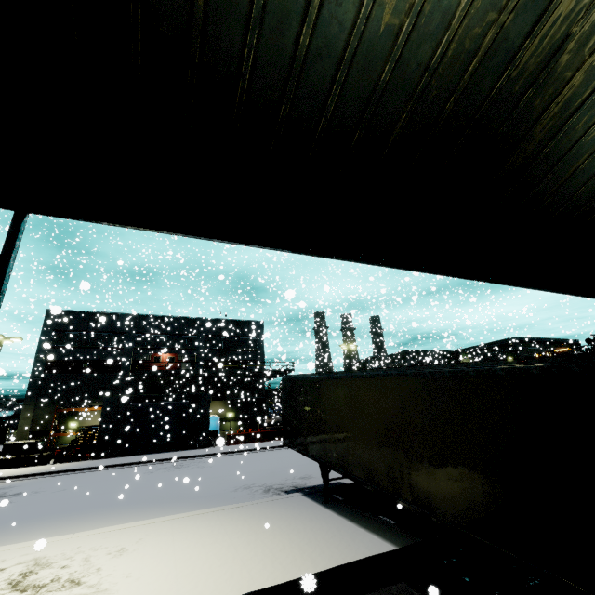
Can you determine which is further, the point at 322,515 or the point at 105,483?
the point at 105,483

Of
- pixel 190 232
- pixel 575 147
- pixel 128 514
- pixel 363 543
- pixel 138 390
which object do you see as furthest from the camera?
pixel 138 390

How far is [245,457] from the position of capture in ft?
72.0

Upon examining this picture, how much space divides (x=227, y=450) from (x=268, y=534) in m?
19.4

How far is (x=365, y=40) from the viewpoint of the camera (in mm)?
2953

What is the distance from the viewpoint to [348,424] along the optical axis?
8.38 m

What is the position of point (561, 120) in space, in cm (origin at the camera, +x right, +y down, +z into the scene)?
(357, -240, 403)

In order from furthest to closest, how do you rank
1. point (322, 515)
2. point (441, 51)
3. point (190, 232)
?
point (322, 515)
point (190, 232)
point (441, 51)

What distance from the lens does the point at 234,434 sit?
94.1 ft

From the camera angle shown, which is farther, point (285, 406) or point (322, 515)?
point (285, 406)

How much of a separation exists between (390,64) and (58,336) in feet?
134

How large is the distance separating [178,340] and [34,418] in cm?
1513

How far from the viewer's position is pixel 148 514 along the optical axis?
1041 centimetres

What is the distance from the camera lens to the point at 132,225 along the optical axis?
3873 millimetres

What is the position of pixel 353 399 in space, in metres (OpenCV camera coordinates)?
(1.56, 2.82, 8.24)

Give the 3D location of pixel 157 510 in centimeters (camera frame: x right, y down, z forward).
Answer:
(-506, 772, 1076)

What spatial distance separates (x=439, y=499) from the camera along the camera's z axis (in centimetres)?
550

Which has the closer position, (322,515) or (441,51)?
(441,51)

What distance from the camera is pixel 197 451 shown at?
25453 millimetres

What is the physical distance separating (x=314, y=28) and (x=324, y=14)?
132 millimetres

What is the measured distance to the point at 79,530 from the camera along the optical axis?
9.30m

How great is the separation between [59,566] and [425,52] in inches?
437

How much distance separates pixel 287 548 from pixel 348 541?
1.37 metres
